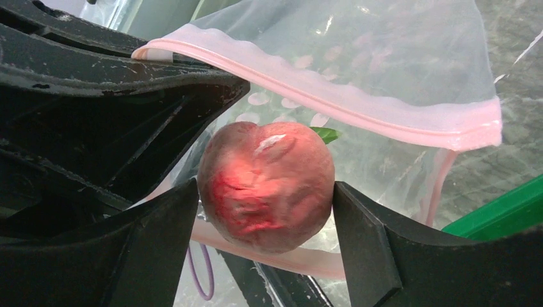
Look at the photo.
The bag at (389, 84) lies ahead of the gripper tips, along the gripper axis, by 0.20 metres.
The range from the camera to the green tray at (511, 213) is 0.23 metres.
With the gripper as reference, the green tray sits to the right.
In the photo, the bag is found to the right of the gripper.
